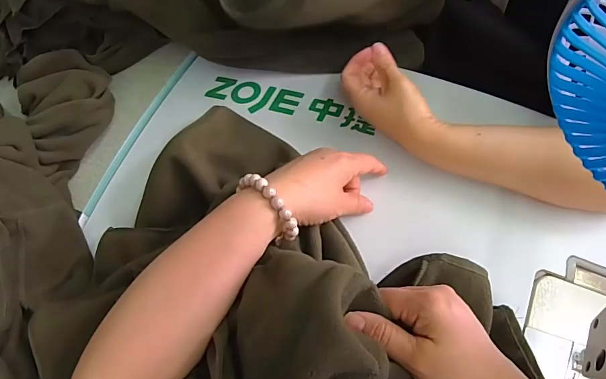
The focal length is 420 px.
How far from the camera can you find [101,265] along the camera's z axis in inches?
15.36

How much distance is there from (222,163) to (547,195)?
342 mm

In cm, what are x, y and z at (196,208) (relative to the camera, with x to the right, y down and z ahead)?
(-10.3, 1.7, 39.6)

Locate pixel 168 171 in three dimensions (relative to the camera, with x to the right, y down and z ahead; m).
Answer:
(-0.133, -0.020, 0.397)

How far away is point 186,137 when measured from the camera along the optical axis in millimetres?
416

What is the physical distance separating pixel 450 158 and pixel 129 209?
0.365m

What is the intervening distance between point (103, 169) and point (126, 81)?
0.153 meters

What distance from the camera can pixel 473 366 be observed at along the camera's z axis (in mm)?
234

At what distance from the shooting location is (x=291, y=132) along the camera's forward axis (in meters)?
0.471

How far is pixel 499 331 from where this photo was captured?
31.0cm

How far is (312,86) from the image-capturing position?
510 mm

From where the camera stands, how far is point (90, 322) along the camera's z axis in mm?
304

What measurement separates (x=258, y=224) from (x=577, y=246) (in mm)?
321

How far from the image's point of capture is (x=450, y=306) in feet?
0.834

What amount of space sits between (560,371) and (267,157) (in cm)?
36.2

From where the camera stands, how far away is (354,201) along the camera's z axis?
14.92 inches

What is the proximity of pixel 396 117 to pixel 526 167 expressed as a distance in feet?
0.462

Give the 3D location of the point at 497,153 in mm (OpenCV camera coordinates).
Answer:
(188, -40, 377)
